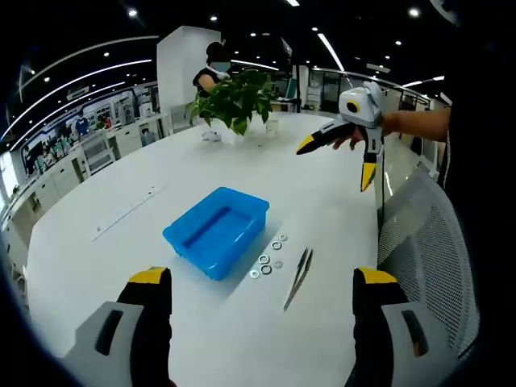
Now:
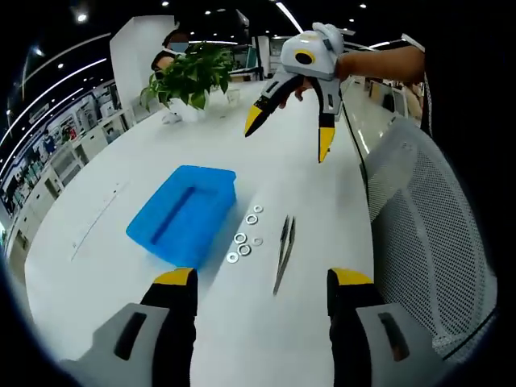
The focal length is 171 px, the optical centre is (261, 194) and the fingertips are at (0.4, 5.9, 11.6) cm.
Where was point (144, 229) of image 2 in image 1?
[179, 233]
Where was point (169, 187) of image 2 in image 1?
[207, 203]
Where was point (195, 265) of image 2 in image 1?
[219, 275]
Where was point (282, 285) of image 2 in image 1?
[292, 304]
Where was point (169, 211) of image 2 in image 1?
[204, 223]
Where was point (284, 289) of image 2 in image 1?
[293, 308]
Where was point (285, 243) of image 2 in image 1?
[300, 270]
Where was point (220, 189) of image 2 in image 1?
[253, 215]
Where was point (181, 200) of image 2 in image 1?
[215, 216]
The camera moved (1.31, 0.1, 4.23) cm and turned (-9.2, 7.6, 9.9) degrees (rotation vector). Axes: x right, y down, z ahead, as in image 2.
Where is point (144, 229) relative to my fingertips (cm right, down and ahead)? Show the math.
Match in image 1: (179, 233)
Lens distortion: too large to triangulate
Depth ≈ 22.3 cm
Right of the camera ≈ -18.7 cm
Down from the camera ≈ 5.5 cm
From the fingertips = (right, down, depth) - fingertips = (-18.7, 5.5, 22.3) - (0.4, 5.9, 11.6) = (-19.1, -0.4, 10.7) cm
Between the fingers? no
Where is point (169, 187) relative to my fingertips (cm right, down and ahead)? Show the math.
Match in image 1: (207, 203)
Lens distortion: too large to triangulate
Depth ≈ 27.1 cm
Right of the camera ≈ -16.2 cm
Down from the camera ≈ -1.3 cm
From the fingertips = (right, down, depth) - fingertips = (-16.2, -1.3, 27.1) - (0.4, 5.9, 11.6) = (-16.6, -7.2, 15.5) cm
Between the fingers? no
